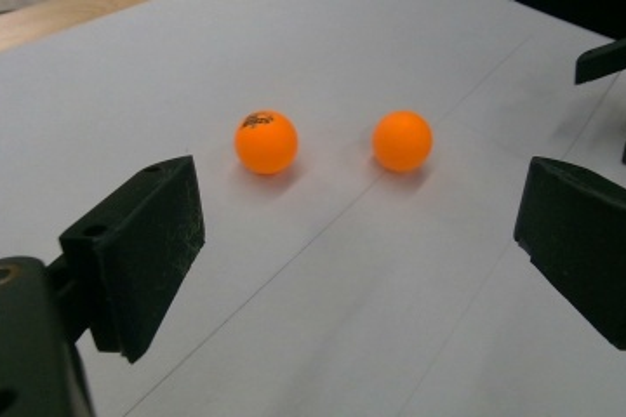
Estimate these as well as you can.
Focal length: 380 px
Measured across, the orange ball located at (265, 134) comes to 36 millimeters.
